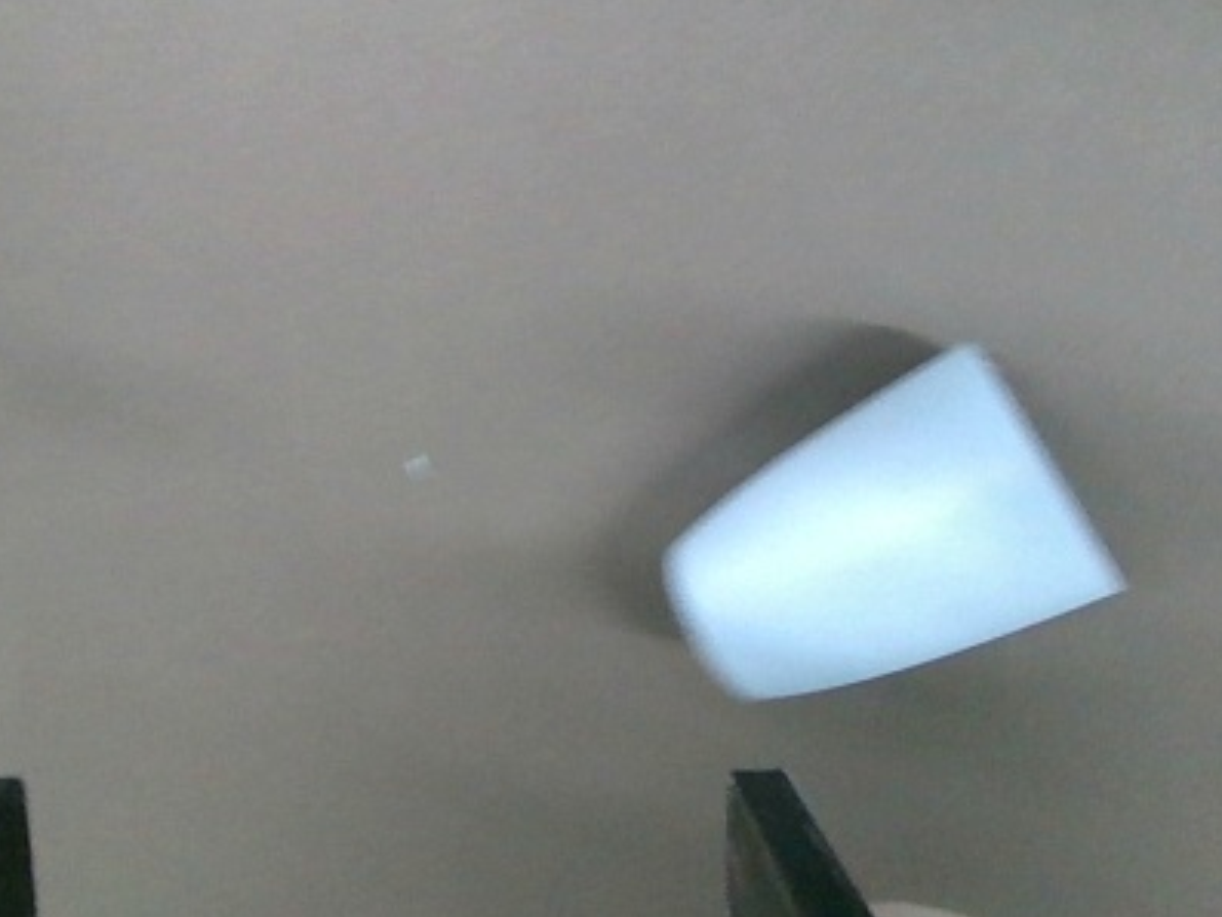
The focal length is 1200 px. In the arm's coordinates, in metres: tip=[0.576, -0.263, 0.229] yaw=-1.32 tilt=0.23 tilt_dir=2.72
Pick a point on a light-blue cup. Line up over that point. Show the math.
Light-blue cup: at (912, 533)
Spot straight below the gripper: (532, 402)
Error right in the picture ≈ 0.106 m
Error up in the picture ≈ -0.016 m
Picture right, in the arm's axes = (cos(yaw), sin(yaw)) = (cos(-1.32), sin(-1.32)) = (0.248, -0.969)
Picture up, in the arm's axes = (-sin(yaw), cos(yaw)) = (0.969, 0.248)
Move = error right * picture right + error up * picture up = 0.106 * (0.248, -0.969) + (-0.016) * (0.969, 0.248) = (0.011, -0.107) m
Target = tip + move = (0.576, -0.263) + (0.011, -0.107) = (0.587, -0.370) m
Length of the move = sqrt(0.011^2 + (-0.107)^2) = 0.108 m
Lined up to begin with (within 0.02 m)? 0.108 >= 0.02, so no
